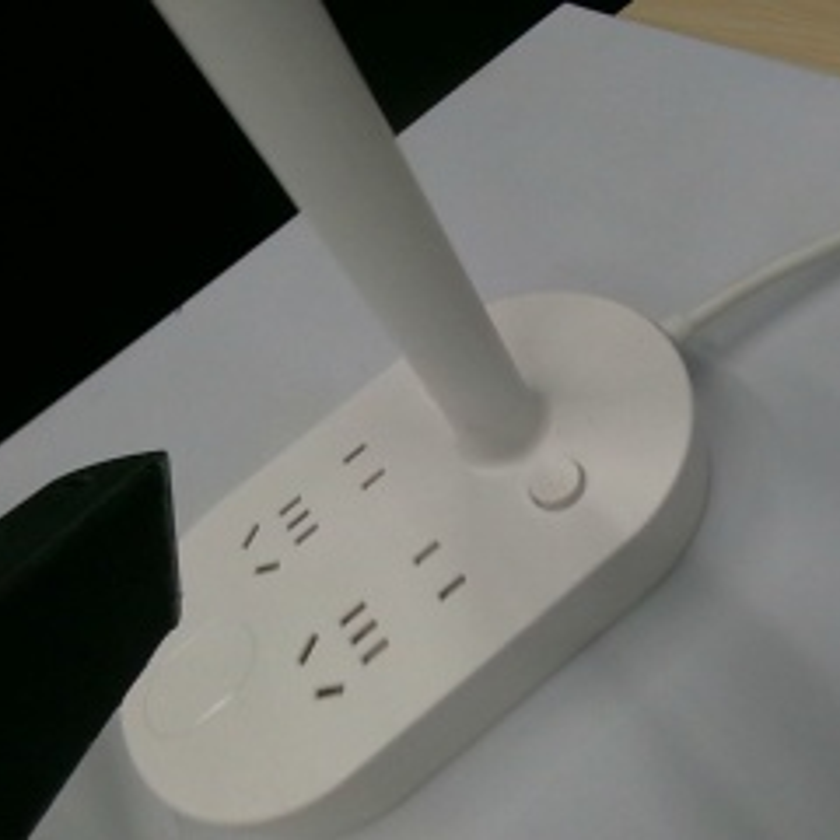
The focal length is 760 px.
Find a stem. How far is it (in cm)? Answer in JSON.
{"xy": [369, 194], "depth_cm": 13.8}
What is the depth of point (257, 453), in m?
0.29
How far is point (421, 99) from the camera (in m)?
0.41
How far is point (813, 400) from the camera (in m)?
0.21
